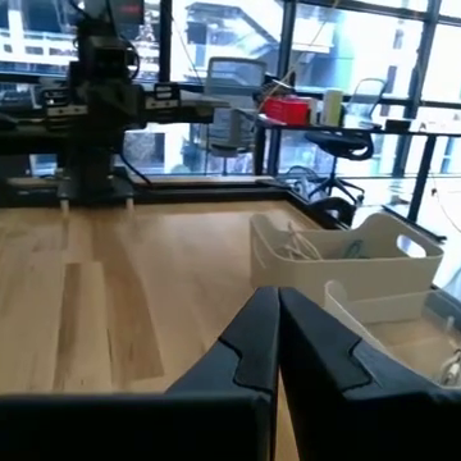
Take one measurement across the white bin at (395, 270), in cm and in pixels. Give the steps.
Actual size ≈ 20.1 cm
Opposite edges: (251, 260), (440, 258)
Size in the image = √((440 − 251)² + (260 − 258)²) = 189 px
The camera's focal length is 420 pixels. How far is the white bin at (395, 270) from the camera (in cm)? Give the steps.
Depth = focal length × actual size ÷ size in the image = 420 × 20.1 ÷ 189 = 44.7 cm
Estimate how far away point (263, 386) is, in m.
0.059
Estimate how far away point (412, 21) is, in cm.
393.3
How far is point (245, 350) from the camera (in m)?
0.070
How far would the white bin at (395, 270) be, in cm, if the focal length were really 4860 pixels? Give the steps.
Depth = focal length × actual size ÷ size in the image = 4860 × 20.1 ÷ 189 = 516.9 cm
